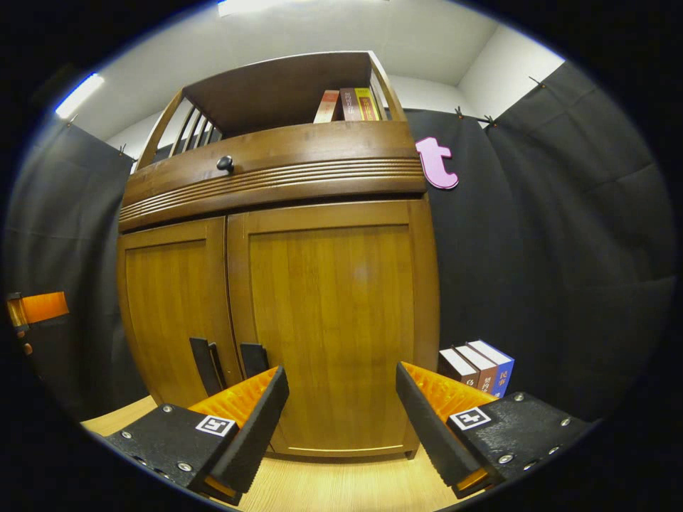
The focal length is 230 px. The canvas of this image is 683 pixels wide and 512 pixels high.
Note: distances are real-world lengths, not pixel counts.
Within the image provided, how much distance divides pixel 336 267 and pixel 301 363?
16.0cm

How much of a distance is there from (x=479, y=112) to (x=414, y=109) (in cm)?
46.4

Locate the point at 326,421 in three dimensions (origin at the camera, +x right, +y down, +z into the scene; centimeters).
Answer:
(-2.1, 29.5, 26.9)

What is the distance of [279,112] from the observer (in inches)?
26.04

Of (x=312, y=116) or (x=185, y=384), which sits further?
(x=312, y=116)

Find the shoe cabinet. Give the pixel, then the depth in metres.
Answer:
(279, 284), 0.284 metres

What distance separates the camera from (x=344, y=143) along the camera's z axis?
29.6 cm

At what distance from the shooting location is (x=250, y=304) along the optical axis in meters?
0.282

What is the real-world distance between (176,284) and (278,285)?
6.97 inches

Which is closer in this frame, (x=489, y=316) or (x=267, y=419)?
(x=267, y=419)

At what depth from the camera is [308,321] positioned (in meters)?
0.280

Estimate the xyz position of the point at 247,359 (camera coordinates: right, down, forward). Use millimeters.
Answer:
(-122, 154, 252)

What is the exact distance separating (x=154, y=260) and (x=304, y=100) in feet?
2.381

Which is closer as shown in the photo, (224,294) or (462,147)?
(224,294)

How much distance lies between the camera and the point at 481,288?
77.0 cm

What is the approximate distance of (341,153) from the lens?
29.2 cm

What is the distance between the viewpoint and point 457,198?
2.719 feet

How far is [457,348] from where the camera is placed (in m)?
0.461
